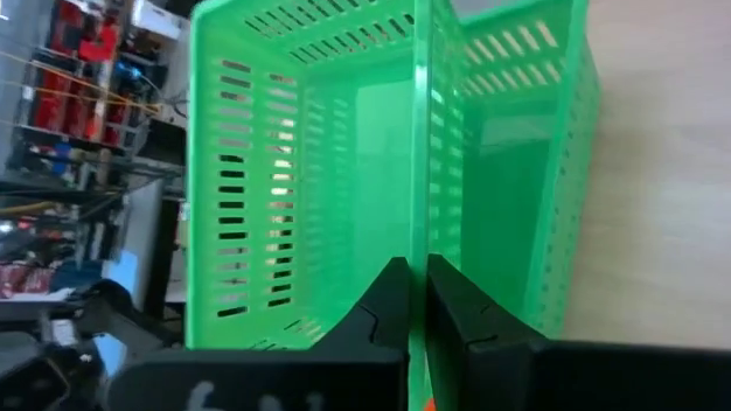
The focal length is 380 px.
Compute the depth difference, point (691, 297) minus point (363, 314). In cm, please. Reply in plain English.
Answer:
I'd say 7.0 centimetres.
Q: distance between point (236, 81) and point (382, 257) in cm? Reply in plain English.
Answer:
Looks like 11.2 centimetres.
Estimate how far from the lens point (481, 62) is. In cm, please. Reply in plain English.
Answer:
Approximately 17.0 centimetres.
From the camera, how far is point (579, 207) in cm? Reply in plain English.
Answer:
I'd say 16.7 centimetres.
